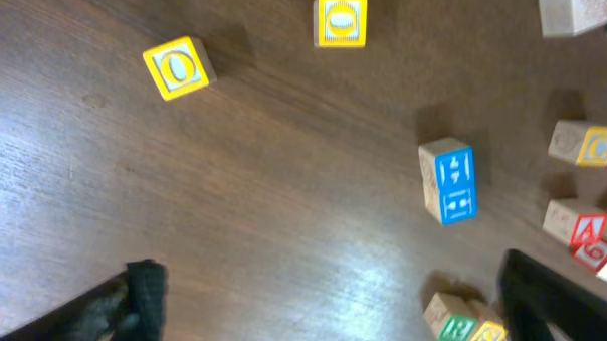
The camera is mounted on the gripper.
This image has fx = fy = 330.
Q1. Estimate the straight-line distance from the gripper tips to the yellow-faced block at (601, 136). (Unit: centimetres) Roughly is fine.
A1. 28 centimeters

